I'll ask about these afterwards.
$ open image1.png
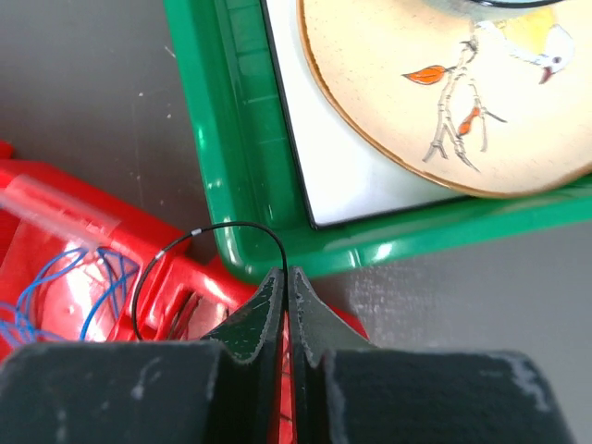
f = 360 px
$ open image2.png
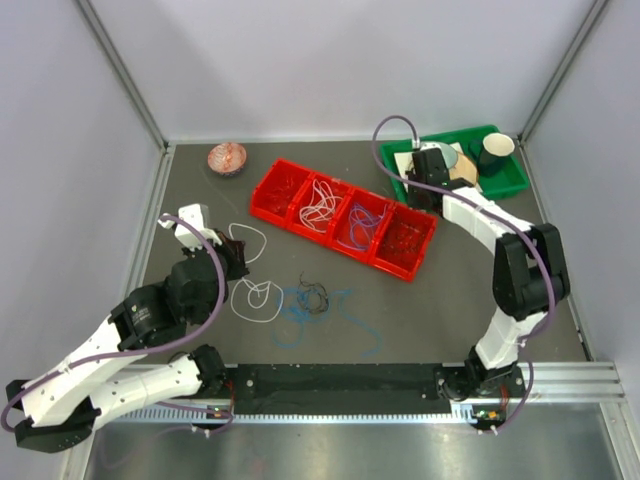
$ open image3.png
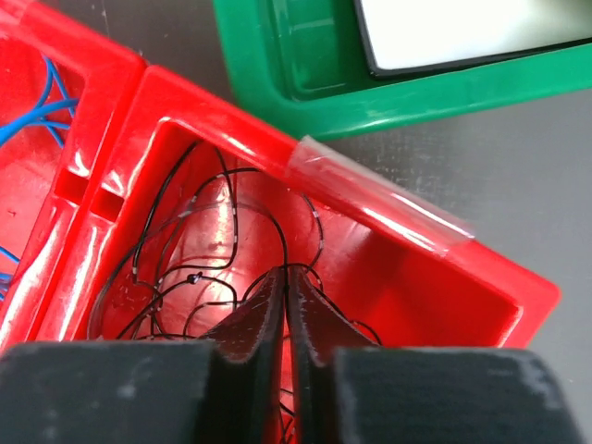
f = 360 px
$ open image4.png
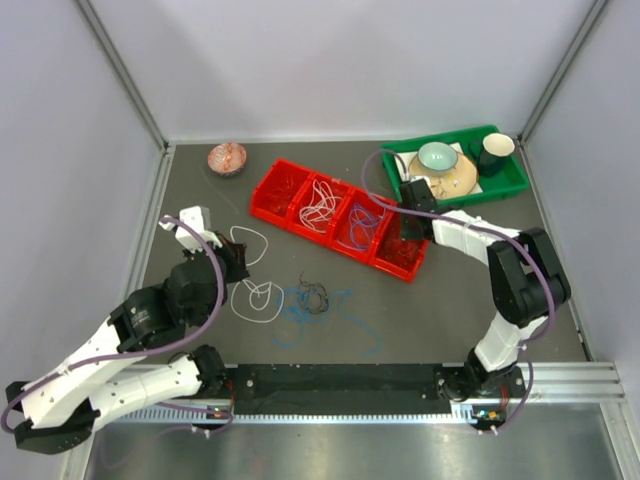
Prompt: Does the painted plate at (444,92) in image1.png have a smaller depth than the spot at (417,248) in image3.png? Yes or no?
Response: no

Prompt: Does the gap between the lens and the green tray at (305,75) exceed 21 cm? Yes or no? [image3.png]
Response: no

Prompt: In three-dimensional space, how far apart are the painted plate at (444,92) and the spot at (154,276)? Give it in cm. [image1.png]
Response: 17.5 cm

